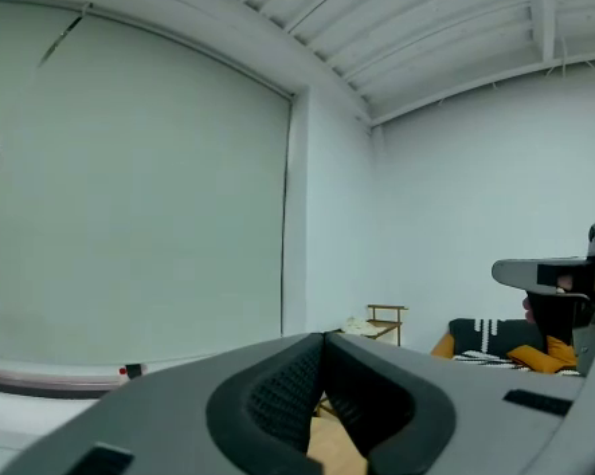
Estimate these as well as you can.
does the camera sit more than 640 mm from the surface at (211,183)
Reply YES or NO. YES
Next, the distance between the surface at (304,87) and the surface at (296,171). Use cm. About 100.5 cm.
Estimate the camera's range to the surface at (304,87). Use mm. It's 1818 mm away.
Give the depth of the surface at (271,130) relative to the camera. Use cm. Estimated at 170.3 cm.
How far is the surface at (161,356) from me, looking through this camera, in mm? About 982 mm from the camera.
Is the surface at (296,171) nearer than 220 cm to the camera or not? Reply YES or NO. YES
